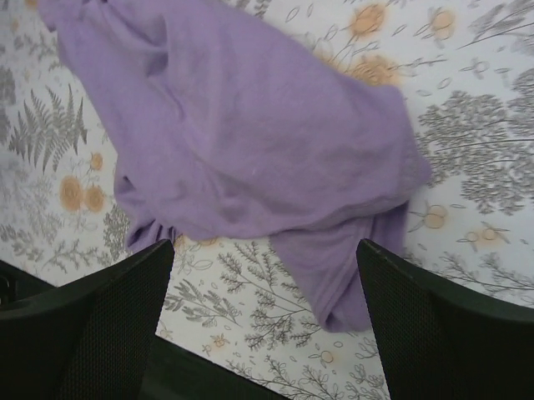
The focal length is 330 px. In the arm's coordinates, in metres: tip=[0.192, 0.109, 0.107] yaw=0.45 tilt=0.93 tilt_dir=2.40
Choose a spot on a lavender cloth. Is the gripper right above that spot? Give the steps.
Lavender cloth: at (244, 141)
Where the gripper would land: (311, 231)
Offset right in the picture ≈ -0.038 m
Offset up in the picture ≈ 0.057 m
Picture right, in the arm's axes = (cos(yaw), sin(yaw)) = (cos(0.45), sin(0.45)) = (0.900, 0.435)
Picture up, in the arm's axes = (-sin(yaw), cos(yaw)) = (-0.435, 0.900)
Move = offset right × picture right + offset up × picture up = -0.038 × (0.900, 0.435) + 0.057 × (-0.435, 0.900) = (-0.059, 0.035) m
Goal = tip + move = (0.192, 0.109) + (-0.059, 0.035) = (0.133, 0.144) m
Length of the move = √((-0.059)² + 0.035²) = 0.069 m
Lined up (within 0.02 m)? 0.069 ≥ 0.02, so no
